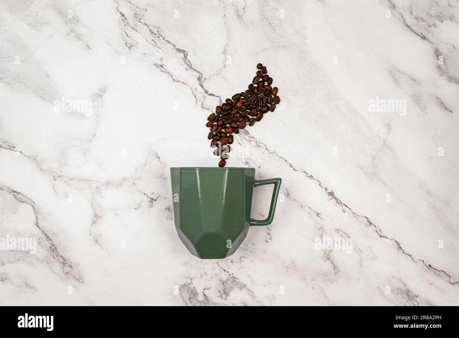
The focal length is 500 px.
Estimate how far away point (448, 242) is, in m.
0.59
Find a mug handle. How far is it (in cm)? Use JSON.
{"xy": [272, 200], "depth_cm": 56.7}
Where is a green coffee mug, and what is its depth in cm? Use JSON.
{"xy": [215, 207], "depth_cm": 53.2}
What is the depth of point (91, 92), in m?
0.60
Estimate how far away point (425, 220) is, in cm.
59.1
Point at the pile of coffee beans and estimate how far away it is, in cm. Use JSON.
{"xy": [241, 112], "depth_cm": 59.4}
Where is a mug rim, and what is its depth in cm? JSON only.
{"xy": [210, 168], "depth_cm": 53.0}
